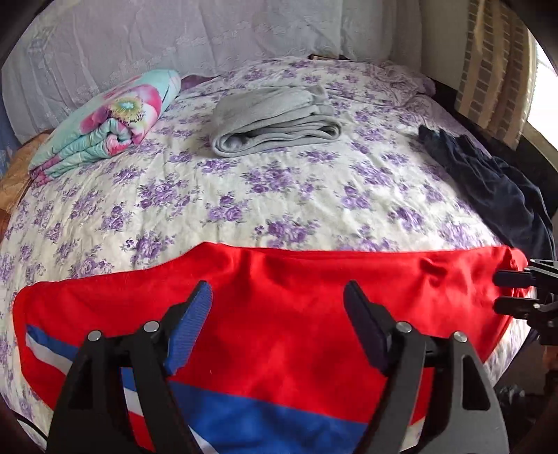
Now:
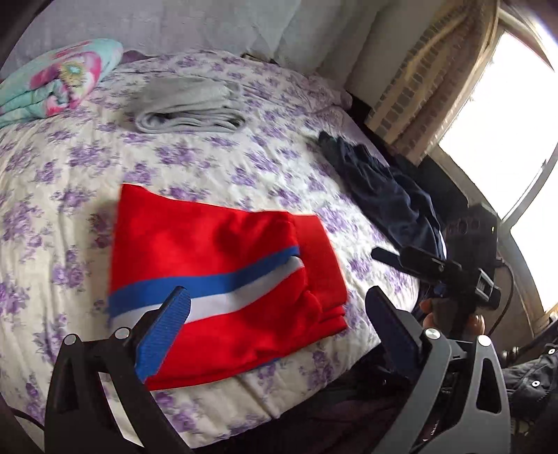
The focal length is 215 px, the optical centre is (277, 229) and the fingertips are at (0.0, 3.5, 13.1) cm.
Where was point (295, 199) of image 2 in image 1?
[418, 220]
